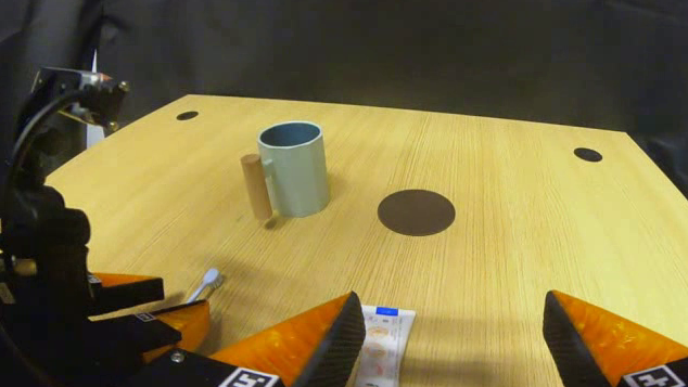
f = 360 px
| more distant: point (276, 364) or point (596, 257) | point (596, 257) |
| closer one (point (251, 318), point (374, 229)) | point (251, 318) |
| estimated depth of point (446, 300) | 0.278 meters |
| camera proximity point (514, 366) vs point (395, 292) | point (514, 366) |
| est. distance point (514, 366) to point (395, 292) | 0.124 meters |
